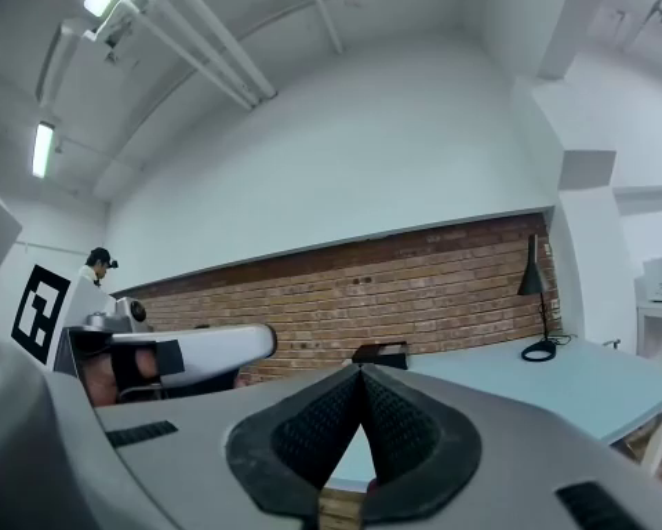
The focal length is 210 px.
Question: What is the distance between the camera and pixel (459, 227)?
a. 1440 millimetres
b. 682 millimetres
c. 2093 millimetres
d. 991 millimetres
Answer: d.

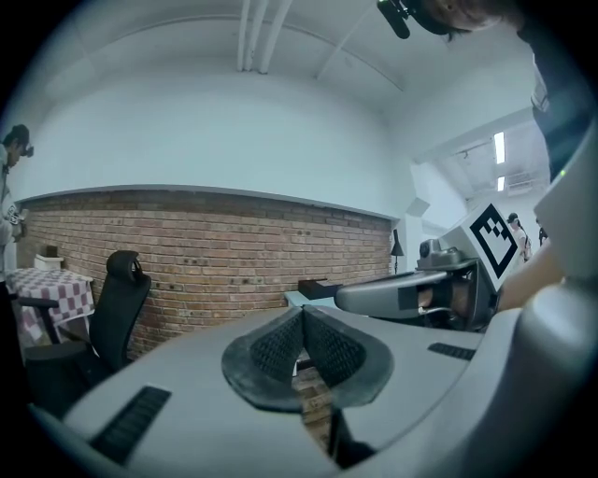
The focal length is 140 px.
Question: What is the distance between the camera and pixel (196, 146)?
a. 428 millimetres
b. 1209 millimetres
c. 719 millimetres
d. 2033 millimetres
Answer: c.

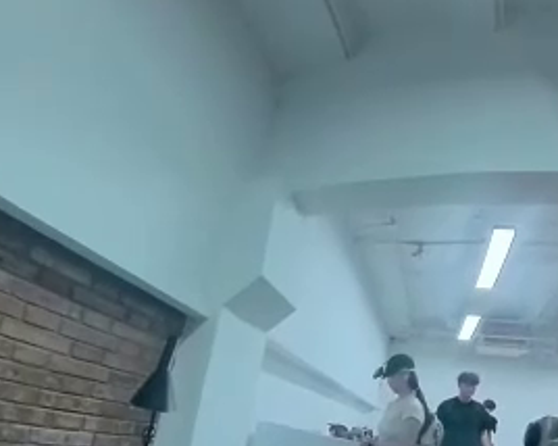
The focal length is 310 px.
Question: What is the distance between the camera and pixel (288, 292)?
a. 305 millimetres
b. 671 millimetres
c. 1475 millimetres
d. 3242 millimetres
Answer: c.

